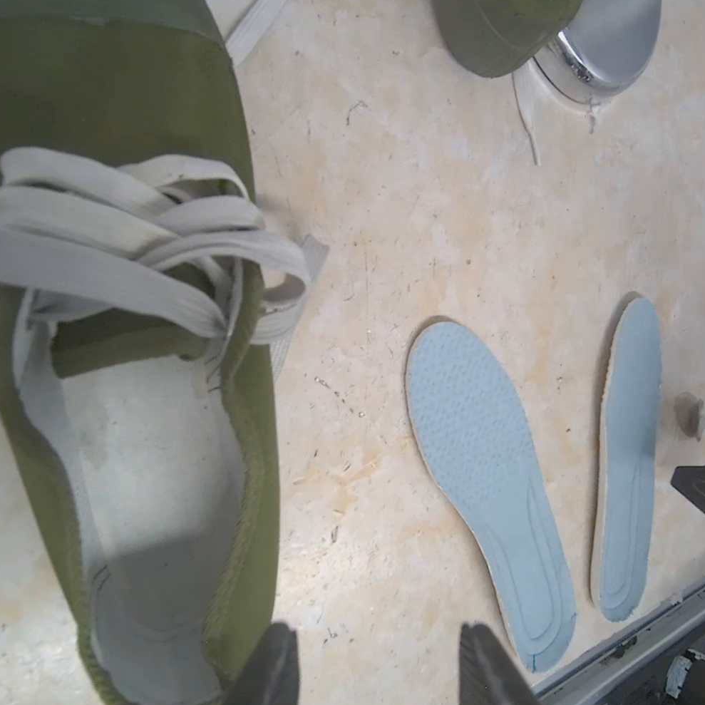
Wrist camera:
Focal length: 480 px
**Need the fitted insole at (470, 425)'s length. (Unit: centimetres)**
Approximately 24.6 cm.

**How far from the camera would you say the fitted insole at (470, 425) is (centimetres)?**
The depth is 29.7 cm.

